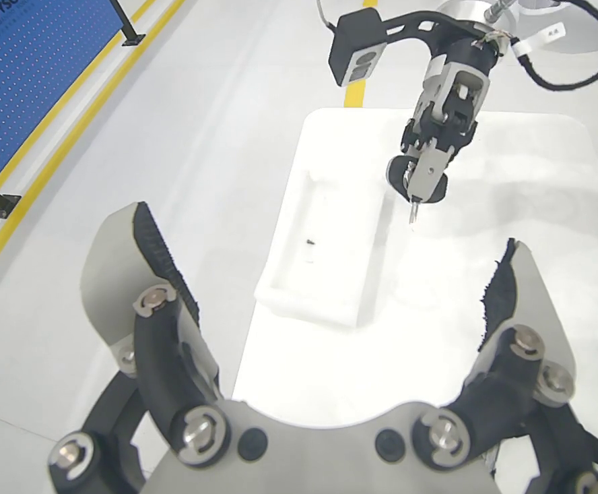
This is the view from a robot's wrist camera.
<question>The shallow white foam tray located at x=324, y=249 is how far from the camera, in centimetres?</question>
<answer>around 55.5 centimetres</answer>
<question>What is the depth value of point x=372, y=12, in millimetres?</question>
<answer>around 235 millimetres</answer>
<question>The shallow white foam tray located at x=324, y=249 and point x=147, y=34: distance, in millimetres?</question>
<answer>around 2743 millimetres</answer>
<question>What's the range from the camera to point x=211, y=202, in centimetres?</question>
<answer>around 148.8 centimetres</answer>
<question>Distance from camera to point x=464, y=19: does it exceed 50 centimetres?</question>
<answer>no</answer>
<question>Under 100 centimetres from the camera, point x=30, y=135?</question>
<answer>no</answer>
